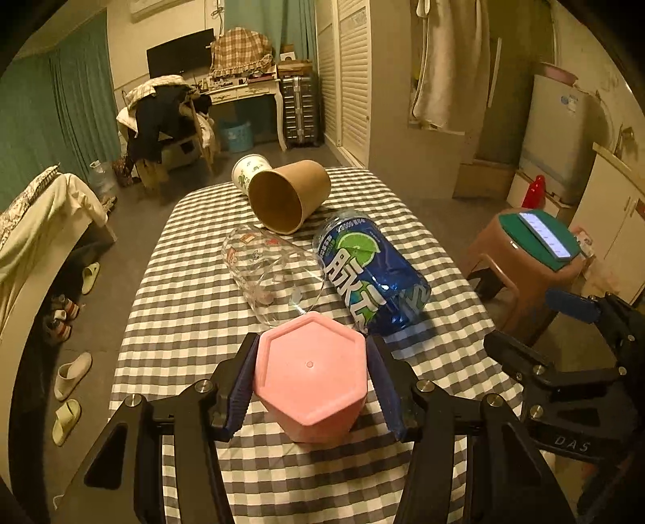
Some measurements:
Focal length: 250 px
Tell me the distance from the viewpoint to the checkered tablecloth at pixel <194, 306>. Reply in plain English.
About 24.2 centimeters.
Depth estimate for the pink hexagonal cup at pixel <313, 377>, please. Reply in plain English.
The depth is 9.4 centimeters.
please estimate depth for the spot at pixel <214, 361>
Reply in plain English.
It's roughly 19.8 centimeters from the lens.
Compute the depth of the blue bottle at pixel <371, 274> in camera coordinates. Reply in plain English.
About 17.9 centimeters.
